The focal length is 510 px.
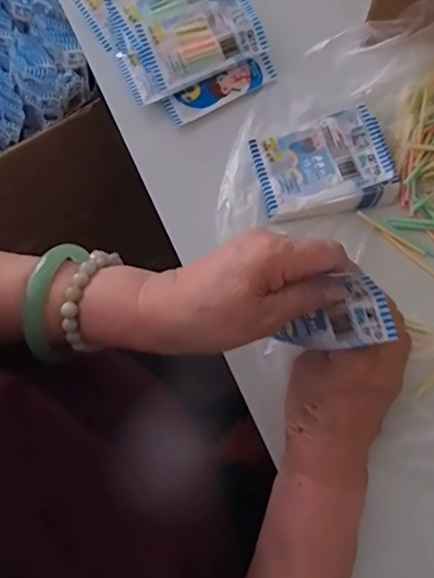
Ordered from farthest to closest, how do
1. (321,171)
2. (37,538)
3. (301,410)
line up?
(321,171) > (301,410) > (37,538)

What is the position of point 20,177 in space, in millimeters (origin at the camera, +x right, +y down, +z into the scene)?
(-229, -134, 593)

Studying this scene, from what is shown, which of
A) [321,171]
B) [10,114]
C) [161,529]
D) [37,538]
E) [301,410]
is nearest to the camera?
[37,538]

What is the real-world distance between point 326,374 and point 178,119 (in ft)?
0.840

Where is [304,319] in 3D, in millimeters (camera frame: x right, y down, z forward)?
(59, 18, 338)

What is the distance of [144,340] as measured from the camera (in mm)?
302

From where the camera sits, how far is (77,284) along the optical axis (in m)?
0.309

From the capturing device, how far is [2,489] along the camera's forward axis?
0.242 m

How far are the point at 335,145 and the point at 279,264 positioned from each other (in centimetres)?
17.5

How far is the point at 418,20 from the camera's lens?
1.155 feet

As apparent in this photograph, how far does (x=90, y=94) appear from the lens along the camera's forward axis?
0.562 m

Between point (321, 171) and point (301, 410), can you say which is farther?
point (321, 171)

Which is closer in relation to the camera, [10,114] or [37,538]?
[37,538]

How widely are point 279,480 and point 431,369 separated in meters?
0.140

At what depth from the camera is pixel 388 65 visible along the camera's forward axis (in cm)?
38.3

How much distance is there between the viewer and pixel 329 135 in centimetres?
40.9

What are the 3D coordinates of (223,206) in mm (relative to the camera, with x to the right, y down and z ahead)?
(6, -71, 417)

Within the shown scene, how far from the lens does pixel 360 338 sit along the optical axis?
0.313 metres

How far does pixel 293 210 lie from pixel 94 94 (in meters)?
0.296

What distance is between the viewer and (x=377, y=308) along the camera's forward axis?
0.303m

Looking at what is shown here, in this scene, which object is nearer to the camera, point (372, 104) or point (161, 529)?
point (161, 529)

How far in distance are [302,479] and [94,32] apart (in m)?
0.429

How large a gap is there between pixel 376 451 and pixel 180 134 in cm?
30.5
